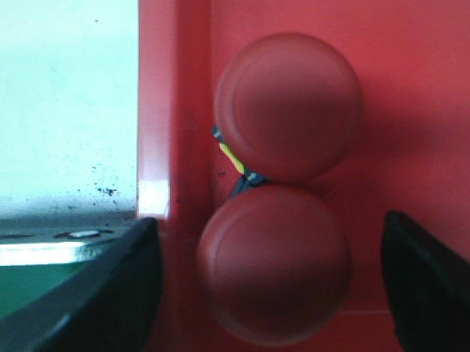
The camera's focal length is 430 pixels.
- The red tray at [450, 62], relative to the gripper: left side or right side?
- Right.
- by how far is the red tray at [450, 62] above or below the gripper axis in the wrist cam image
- Up 1.3 inches.
